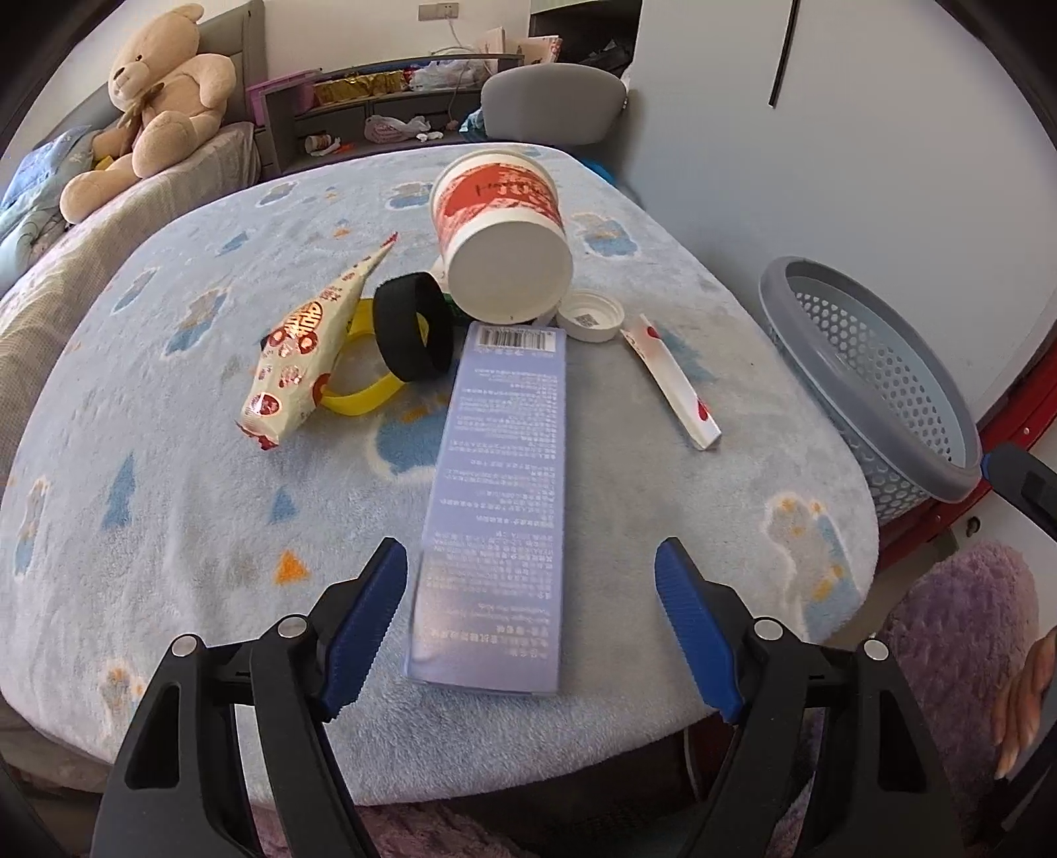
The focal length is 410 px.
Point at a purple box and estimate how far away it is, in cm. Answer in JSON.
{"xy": [486, 615], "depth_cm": 11.3}
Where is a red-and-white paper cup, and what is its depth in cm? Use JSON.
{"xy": [493, 200], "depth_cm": 14.2}
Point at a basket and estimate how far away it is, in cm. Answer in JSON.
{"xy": [849, 326], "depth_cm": 33.2}
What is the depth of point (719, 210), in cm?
61.3
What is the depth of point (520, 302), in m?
0.167
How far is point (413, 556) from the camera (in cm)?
14.7
